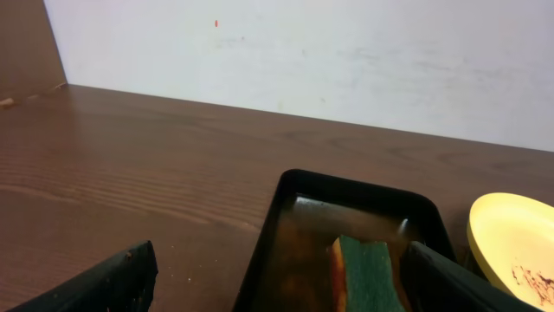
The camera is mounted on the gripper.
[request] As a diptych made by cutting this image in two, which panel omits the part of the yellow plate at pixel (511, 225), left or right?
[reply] left
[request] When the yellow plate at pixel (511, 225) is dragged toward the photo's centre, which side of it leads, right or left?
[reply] left
